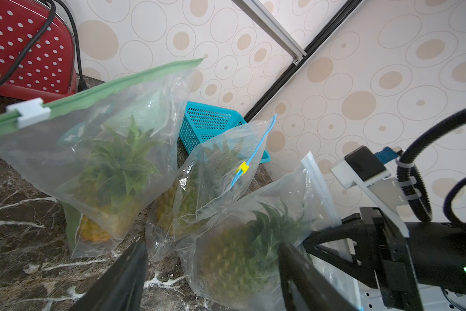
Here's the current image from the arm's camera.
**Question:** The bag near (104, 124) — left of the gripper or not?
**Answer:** Yes

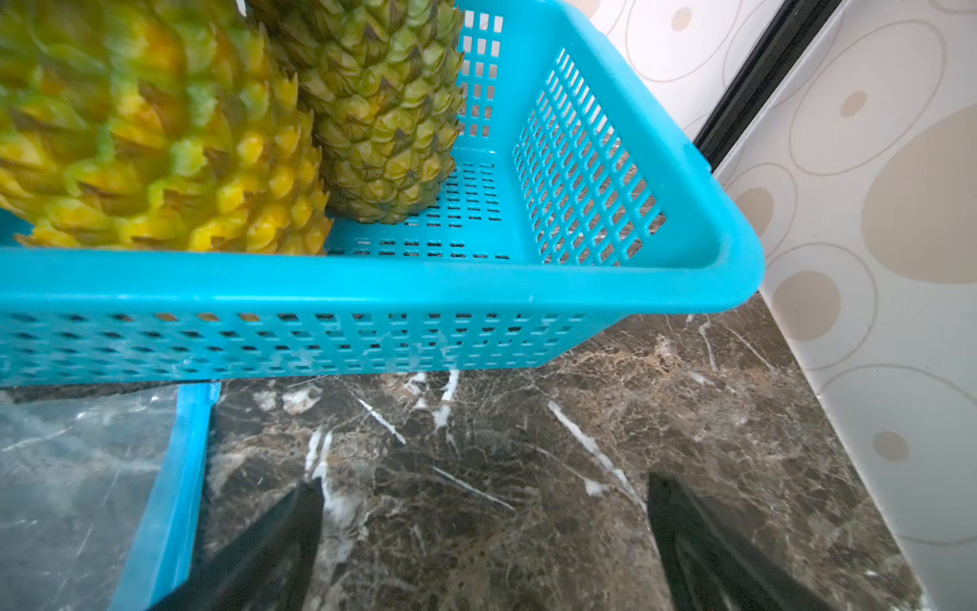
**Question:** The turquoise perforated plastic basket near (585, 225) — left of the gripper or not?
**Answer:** No

